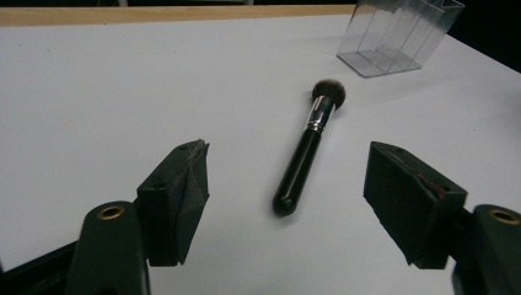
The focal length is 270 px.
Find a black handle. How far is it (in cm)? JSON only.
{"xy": [286, 198], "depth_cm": 17.4}
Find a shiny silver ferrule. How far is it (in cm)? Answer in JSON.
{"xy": [322, 110], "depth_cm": 24.2}
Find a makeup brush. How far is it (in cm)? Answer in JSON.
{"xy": [328, 95], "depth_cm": 25.6}
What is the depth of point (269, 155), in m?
0.22
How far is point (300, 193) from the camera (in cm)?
18.4
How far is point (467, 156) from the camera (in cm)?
26.6
